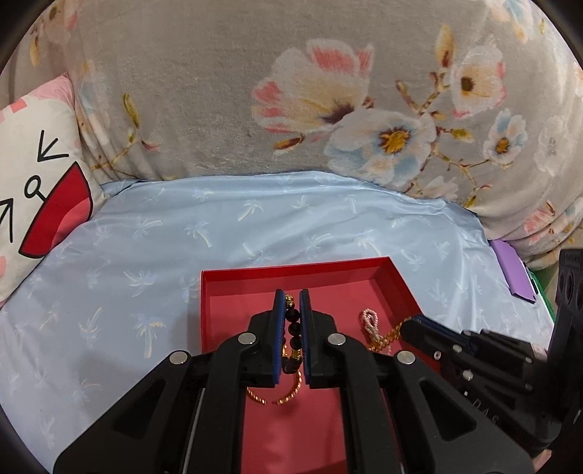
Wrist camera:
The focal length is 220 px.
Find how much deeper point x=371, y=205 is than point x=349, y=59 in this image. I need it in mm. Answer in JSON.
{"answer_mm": 161}
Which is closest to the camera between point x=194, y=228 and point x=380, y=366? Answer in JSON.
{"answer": "point x=380, y=366"}
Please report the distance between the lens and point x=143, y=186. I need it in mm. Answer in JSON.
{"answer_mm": 360}
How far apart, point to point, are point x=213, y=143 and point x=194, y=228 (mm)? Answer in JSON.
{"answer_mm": 155}
